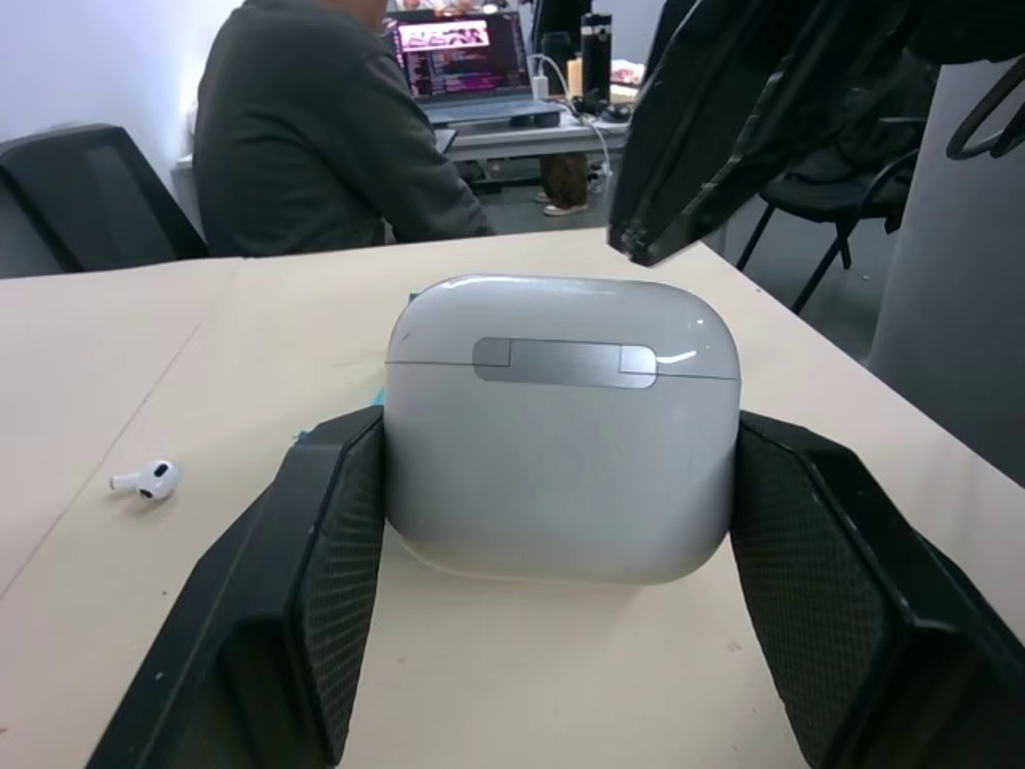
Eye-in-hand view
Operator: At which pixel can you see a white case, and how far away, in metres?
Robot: x=562, y=426, 0.086 metres
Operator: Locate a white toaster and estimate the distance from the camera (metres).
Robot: I can't spot any white toaster.
